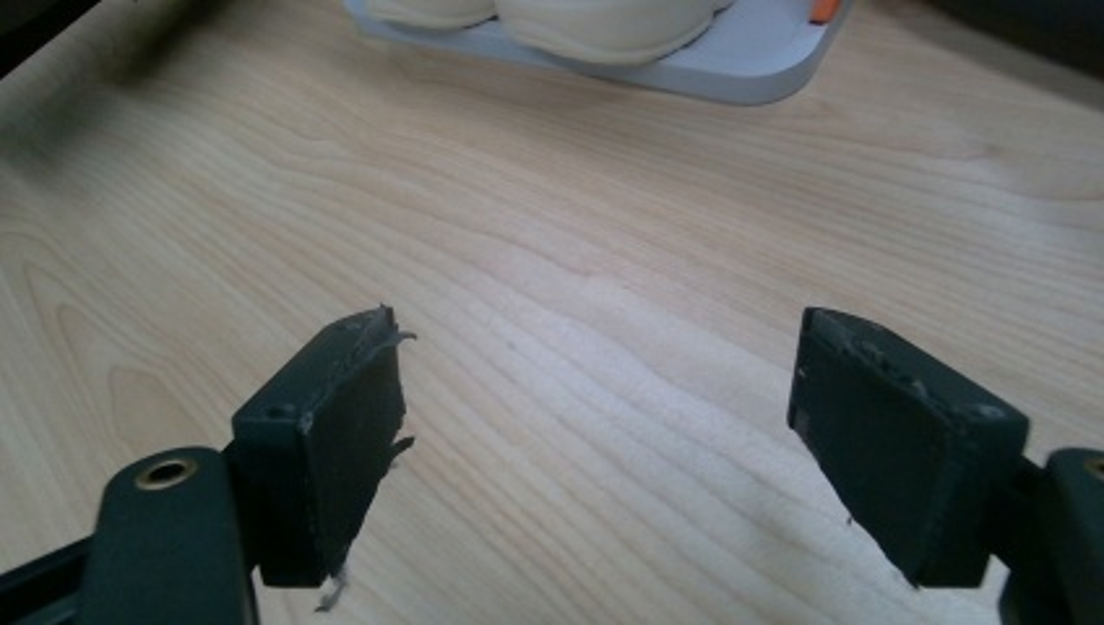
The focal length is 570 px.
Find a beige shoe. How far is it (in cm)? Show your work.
Location: (594, 32)
Edges: (509, 32), (701, 32)
Span in the image = 701 − 509 = 192 px
Real span ≈ 7.1 cm
Distance = focal length × real span / span in the image = 570 × 7.1 / 192 = 21.1 cm
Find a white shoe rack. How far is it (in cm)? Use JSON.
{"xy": [748, 61], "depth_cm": 19.8}
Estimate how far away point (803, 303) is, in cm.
16.3
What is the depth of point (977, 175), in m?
0.167
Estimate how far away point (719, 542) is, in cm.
13.8
